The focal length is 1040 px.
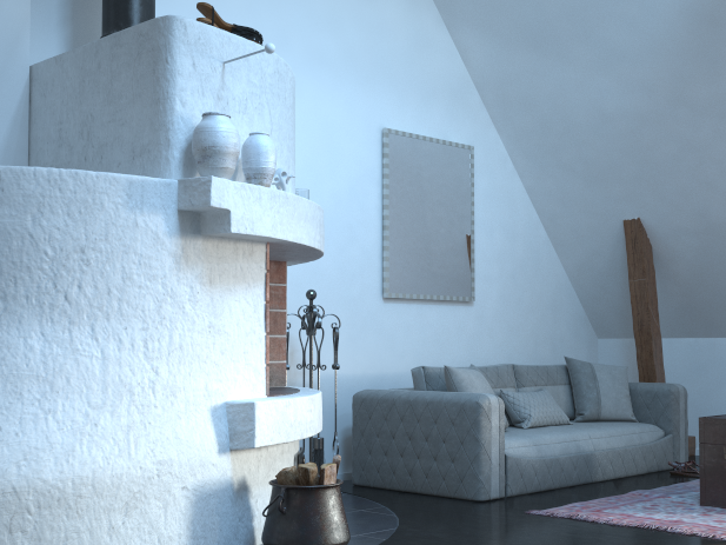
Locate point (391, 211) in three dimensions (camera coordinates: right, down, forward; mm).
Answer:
(199, -427, 7305)

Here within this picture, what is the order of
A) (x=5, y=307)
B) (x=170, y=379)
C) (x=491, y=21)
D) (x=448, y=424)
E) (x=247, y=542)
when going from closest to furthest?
1. (x=5, y=307)
2. (x=170, y=379)
3. (x=247, y=542)
4. (x=448, y=424)
5. (x=491, y=21)

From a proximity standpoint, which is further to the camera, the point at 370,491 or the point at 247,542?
the point at 370,491

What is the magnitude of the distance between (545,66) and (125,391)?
455 cm

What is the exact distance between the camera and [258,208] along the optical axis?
4.57 m

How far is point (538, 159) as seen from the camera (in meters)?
8.18

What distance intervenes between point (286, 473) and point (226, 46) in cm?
191

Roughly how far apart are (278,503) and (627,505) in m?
2.31

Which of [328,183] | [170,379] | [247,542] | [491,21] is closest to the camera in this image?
[170,379]

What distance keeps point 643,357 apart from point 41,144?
4911mm

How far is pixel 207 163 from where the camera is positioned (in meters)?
4.39

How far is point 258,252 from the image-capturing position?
4.78 metres

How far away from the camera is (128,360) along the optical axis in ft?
13.8

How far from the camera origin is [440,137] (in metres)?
7.76

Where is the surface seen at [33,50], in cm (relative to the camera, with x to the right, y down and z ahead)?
(-172, -116, 553)

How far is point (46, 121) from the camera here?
5.18m

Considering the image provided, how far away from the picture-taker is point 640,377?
812 cm

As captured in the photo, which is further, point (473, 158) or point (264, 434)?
point (473, 158)

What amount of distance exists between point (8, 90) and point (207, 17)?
1.18m

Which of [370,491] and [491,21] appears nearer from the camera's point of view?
[370,491]

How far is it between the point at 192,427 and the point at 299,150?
9.31 ft

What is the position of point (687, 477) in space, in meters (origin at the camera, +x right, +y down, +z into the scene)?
(2.20, 1.38, 6.97)

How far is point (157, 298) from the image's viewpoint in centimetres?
433
